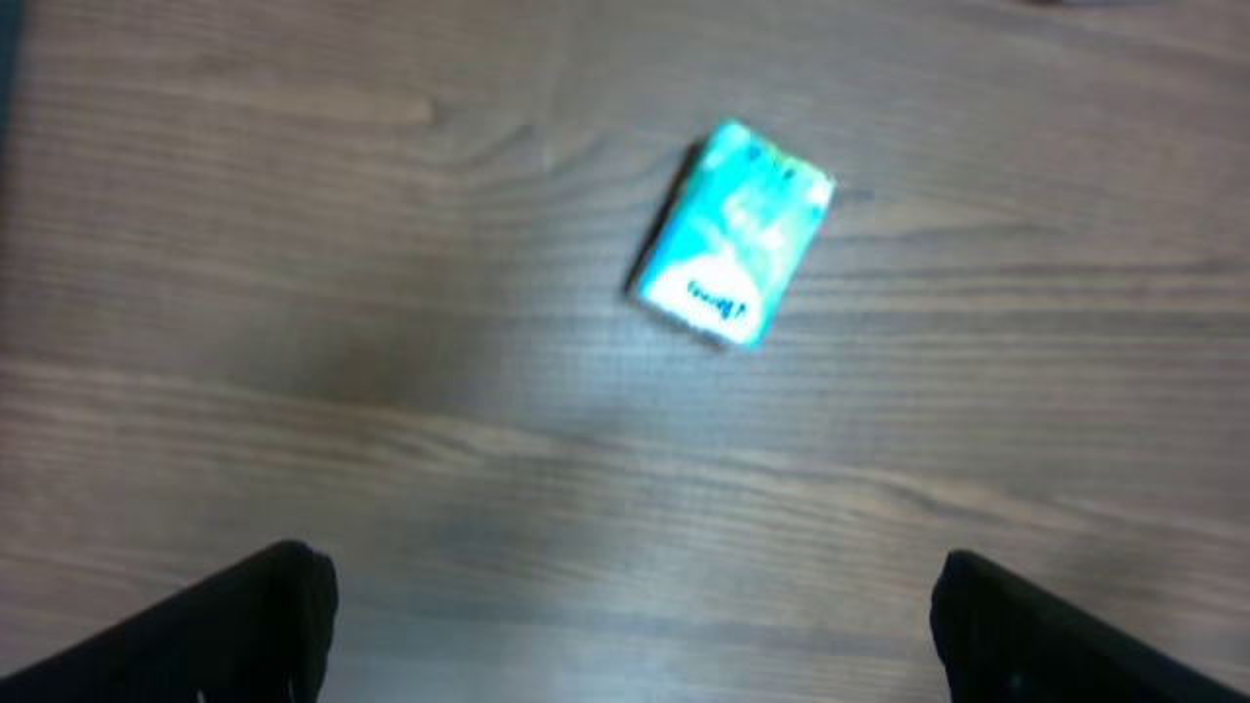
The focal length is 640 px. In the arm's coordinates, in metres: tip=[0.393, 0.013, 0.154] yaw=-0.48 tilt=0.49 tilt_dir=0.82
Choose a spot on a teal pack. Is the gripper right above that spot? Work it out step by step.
Teal pack: at (752, 198)
Spot straight below the gripper: (568, 443)
Error right in the picture ≈ 0.066 m
Error up in the picture ≈ 0.094 m
Picture right, in the arm's axes = (cos(yaw), sin(yaw)) = (cos(-0.48), sin(-0.48)) = (0.887, -0.462)
Picture up, in the arm's axes = (-sin(yaw), cos(yaw)) = (0.462, 0.887)
Move = error right × picture right + error up × picture up = 0.066 × (0.887, -0.462) + 0.094 × (0.462, 0.887) = (0.102, 0.053) m
New position = tip + move = (0.393, 0.013) + (0.102, 0.053) = (0.495, 0.066) m
Length of the move = √(0.102² + 0.053²) = 0.115 m
Lined up (within 0.02 m)? 0.115 ≥ 0.02, so no
